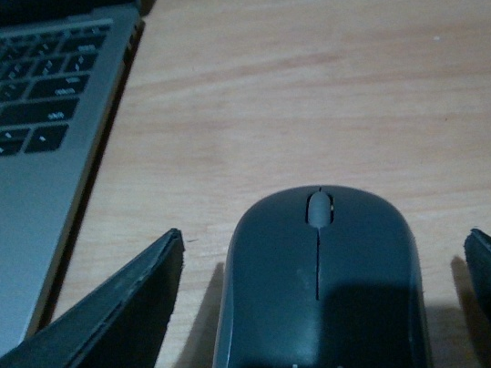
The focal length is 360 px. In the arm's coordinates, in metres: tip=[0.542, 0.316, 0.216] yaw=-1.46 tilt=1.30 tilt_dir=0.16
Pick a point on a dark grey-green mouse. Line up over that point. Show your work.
Dark grey-green mouse: pixel (319, 286)
Where the gripper would land: (320, 244)
Gap right in the picture ~ -0.001 m
Gap up in the picture ~ -0.015 m
Picture right, in the arm's axes = (cos(yaw), sin(yaw)) = (cos(-1.46), sin(-1.46)) = (0.111, -0.994)
Picture up, in the arm's axes = (-sin(yaw), cos(yaw)) = (0.994, 0.111)
Move = gap right * picture right + gap up * picture up = -0.001 * (0.111, -0.994) + (-0.015) * (0.994, 0.111) = (-0.015, -0.001) m
New position = tip + move = (0.542, 0.316) + (-0.015, -0.001) = (0.527, 0.315) m
Length of the move = sqrt((-0.015)**2 + (-0.001)**2) = 0.015 m
Lined up already (within 0.02 m)? 0.015 < 0.02, so yes
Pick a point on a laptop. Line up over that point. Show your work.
Laptop: pixel (50, 131)
Where the gripper would land: (320, 244)
Gap right in the picture ~ -0.120 m
Gap up in the picture ~ 0.070 m
Picture right, in the arm's axes = (cos(yaw), sin(yaw)) = (cos(-1.46), sin(-1.46)) = (0.111, -0.994)
Picture up, in the arm's axes = (-sin(yaw), cos(yaw)) = (0.994, 0.111)
Move = gap right * picture right + gap up * picture up = -0.120 * (0.111, -0.994) + 0.070 * (0.994, 0.111) = (0.056, 0.127) m
New position = tip + move = (0.542, 0.316) + (0.056, 0.127) = (0.598, 0.443) m
Length of the move = sqrt(0.056**2 + 0.127**2) = 0.139 m
Lined up already (within 0.02 m)? 0.139 >= 0.02, so no
